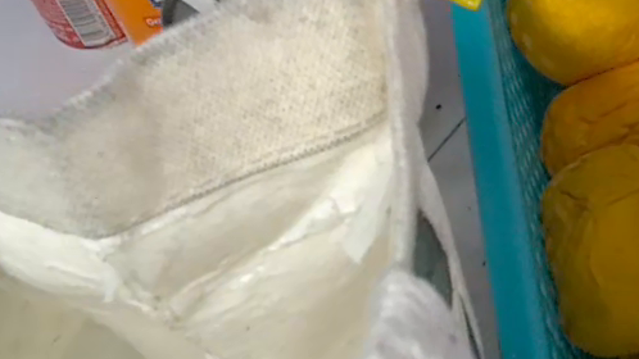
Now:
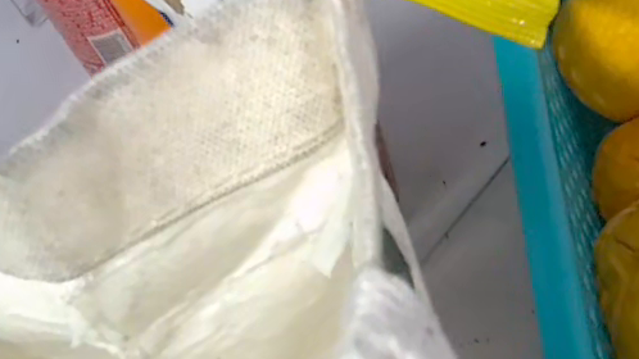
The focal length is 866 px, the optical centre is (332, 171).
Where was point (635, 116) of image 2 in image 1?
[581, 79]
